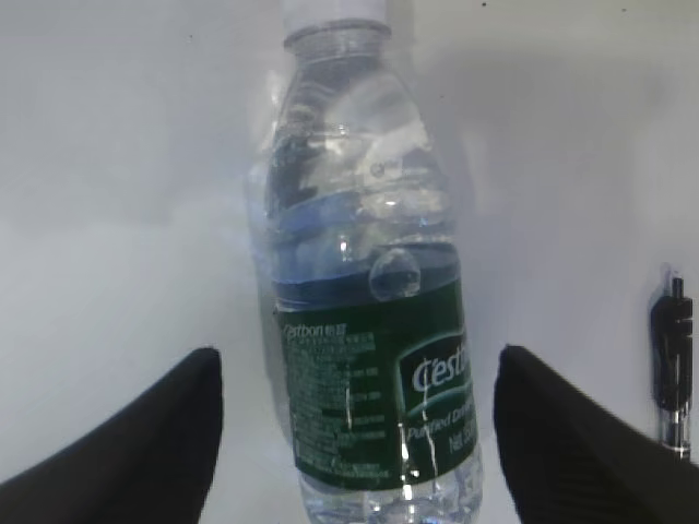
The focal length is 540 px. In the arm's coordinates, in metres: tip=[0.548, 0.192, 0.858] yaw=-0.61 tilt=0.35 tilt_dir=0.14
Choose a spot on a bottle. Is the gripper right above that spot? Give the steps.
Bottle: pixel (365, 257)
Where the gripper would land: (332, 348)
Error right in the picture ≈ 0.010 m
Error up in the picture ≈ 0.024 m
Picture right, in the arm's axes = (cos(yaw), sin(yaw)) = (cos(-0.61), sin(-0.61)) = (0.820, -0.573)
Picture up, in the arm's axes = (-sin(yaw), cos(yaw)) = (0.573, 0.820)
Move = error right × picture right + error up × picture up = 0.010 × (0.820, -0.573) + 0.024 × (0.573, 0.820) = (0.022, 0.014) m
New position = tip + move = (0.548, 0.192) + (0.022, 0.014) = (0.570, 0.206) m
Distance to move = √(0.022² + 0.014²) = 0.026 m
Lined up (within 0.02 m)? 0.026 ≥ 0.02, so no
